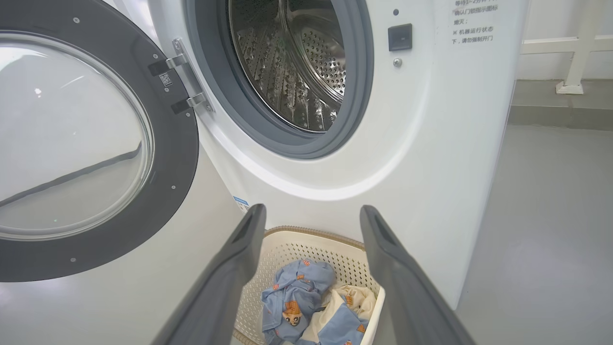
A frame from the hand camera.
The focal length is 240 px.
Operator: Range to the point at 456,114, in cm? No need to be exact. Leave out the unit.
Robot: 23
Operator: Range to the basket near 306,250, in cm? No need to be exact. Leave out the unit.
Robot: 53
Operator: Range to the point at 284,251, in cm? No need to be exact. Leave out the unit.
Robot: 55
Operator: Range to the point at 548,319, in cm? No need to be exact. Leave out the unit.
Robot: 37
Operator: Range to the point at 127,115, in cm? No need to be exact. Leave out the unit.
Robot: 43
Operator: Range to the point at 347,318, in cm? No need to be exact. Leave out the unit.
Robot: 38
